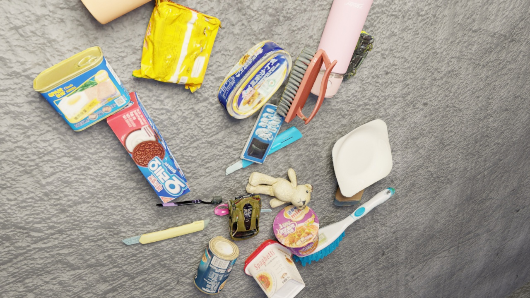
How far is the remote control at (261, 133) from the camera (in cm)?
75.4
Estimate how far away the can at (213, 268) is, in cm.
87.7
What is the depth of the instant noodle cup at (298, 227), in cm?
93.5
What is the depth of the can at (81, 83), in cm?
55.0
